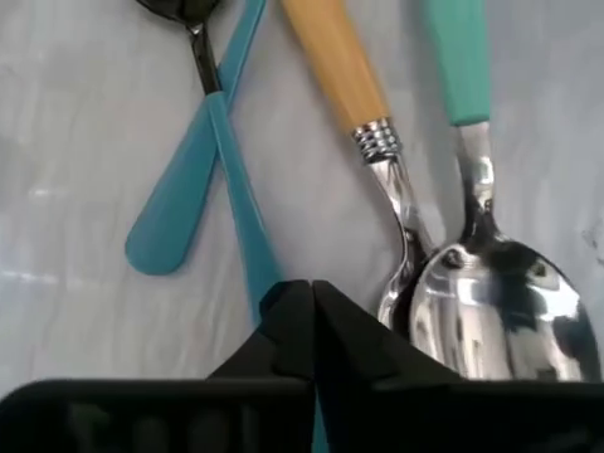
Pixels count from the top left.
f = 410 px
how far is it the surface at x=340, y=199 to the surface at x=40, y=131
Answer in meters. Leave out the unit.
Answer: 0.088
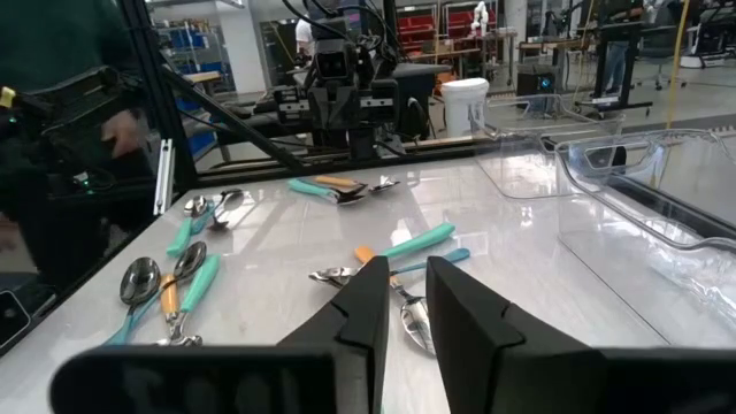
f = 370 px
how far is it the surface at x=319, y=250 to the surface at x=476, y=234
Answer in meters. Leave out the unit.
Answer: 0.190
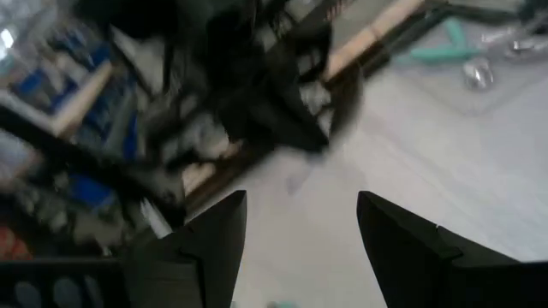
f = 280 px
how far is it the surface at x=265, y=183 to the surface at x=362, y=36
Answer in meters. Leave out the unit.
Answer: 0.420
